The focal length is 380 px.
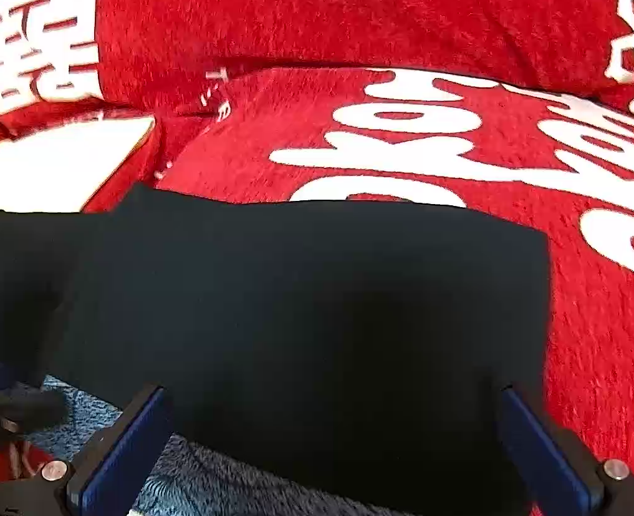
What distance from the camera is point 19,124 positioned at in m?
0.547

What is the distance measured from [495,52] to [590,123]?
0.128 metres

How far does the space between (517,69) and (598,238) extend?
0.252m

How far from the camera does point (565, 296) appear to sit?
7.23 inches

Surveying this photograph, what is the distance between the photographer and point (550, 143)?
28.6 cm

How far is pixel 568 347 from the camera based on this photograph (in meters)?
0.166

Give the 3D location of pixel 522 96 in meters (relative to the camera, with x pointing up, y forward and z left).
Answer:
(0.185, 0.359, -0.228)

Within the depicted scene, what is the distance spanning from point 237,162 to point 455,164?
0.621 ft

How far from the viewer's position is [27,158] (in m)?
0.462

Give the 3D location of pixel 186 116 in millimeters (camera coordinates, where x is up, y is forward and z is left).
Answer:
(200, 496, 185)

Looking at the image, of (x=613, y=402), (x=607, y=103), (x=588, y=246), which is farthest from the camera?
(x=607, y=103)

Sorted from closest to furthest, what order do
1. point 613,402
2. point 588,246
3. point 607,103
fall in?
1. point 613,402
2. point 588,246
3. point 607,103

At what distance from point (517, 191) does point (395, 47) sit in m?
0.231

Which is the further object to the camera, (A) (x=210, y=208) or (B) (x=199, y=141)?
(B) (x=199, y=141)

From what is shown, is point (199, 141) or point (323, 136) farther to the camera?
point (199, 141)

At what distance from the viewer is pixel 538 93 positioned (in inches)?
14.22

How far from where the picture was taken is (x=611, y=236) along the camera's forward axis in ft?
0.666

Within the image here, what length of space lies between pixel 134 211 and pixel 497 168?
11.03 inches

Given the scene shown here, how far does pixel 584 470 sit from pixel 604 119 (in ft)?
1.351

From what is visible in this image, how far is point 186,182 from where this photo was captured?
13.50 inches

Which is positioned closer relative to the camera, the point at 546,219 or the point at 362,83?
the point at 546,219

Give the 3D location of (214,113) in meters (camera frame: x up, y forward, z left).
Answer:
(0.198, 0.488, 0.142)

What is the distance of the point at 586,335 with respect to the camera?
167 millimetres
